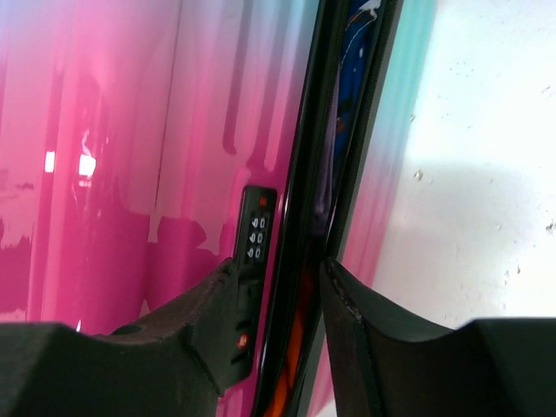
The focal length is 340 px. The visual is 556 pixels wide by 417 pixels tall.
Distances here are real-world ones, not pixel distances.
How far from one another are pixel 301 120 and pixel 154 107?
0.188 ft

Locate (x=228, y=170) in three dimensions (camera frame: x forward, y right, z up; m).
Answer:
(0.133, -0.021, 0.016)

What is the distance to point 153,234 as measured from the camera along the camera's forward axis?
12.3 centimetres

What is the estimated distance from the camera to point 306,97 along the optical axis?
0.139m

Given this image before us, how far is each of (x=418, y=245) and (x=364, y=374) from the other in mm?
208

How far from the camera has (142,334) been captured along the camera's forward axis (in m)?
0.068

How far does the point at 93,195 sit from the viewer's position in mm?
107

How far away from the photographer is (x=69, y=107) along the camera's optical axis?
100mm

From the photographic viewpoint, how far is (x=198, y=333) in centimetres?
7.5

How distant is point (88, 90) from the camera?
102 mm

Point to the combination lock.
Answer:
[257,223]

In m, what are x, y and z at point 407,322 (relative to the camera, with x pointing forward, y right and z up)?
(0.076, 0.028, -0.025)

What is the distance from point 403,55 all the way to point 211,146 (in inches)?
7.50

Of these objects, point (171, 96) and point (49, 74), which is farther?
point (171, 96)

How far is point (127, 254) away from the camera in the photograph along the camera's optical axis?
11.7cm

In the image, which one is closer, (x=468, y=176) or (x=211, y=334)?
(x=211, y=334)

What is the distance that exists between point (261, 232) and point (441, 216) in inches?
6.44

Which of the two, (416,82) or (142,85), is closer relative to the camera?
(142,85)

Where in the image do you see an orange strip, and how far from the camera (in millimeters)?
(296, 340), 156 millimeters
